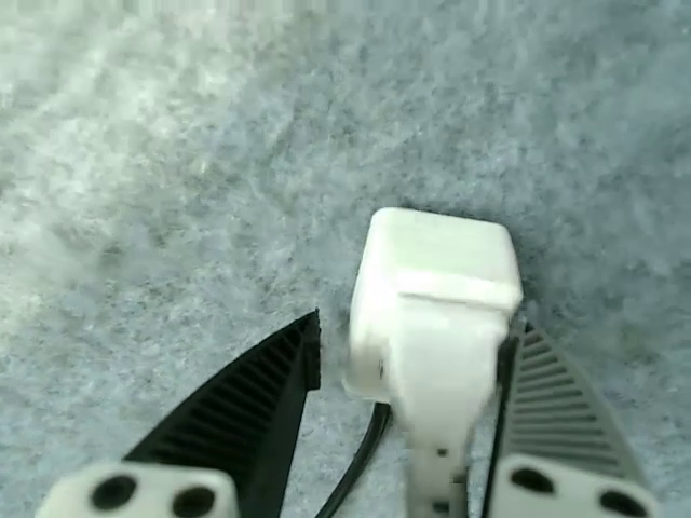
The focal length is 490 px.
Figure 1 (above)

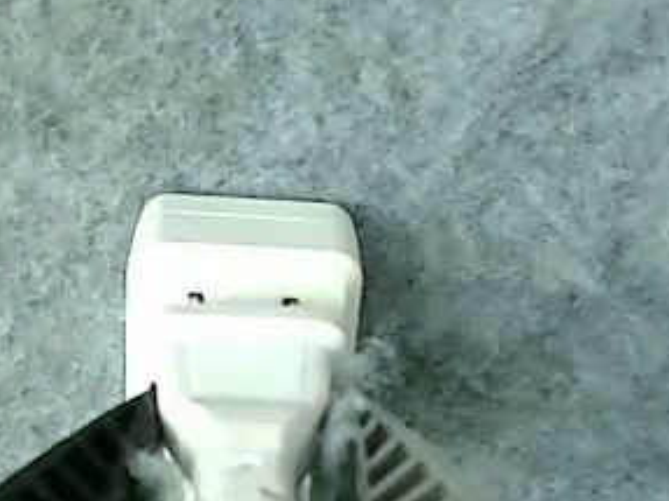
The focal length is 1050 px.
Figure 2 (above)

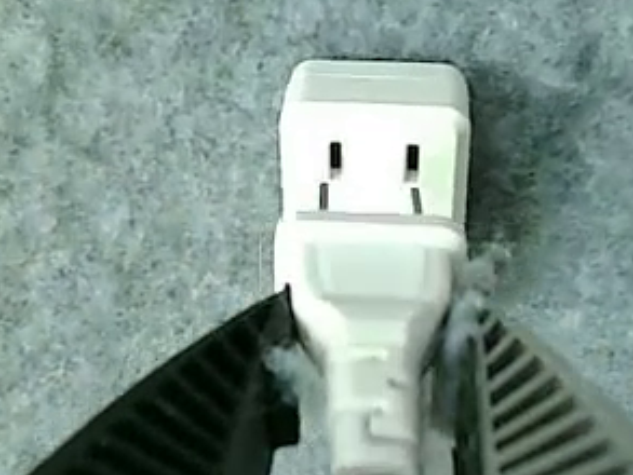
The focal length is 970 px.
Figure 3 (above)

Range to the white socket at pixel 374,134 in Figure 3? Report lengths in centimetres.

14.3

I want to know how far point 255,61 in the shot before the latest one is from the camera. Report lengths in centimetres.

13.5

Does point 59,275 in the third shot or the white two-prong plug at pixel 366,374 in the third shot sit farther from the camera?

point 59,275 in the third shot

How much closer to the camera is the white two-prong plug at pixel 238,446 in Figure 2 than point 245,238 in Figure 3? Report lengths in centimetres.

6.5

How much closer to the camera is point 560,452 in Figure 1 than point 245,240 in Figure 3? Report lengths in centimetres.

10.3

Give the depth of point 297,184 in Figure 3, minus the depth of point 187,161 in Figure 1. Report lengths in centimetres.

4.6

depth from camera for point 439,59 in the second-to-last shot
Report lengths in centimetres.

13.7

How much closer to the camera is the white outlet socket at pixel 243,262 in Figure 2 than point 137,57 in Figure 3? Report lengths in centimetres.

3.5

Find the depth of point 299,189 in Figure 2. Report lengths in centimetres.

14.3

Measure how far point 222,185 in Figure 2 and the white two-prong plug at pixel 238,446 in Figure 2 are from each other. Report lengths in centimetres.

4.0

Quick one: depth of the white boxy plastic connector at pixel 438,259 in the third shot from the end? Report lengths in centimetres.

9.7

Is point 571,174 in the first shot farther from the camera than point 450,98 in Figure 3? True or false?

False

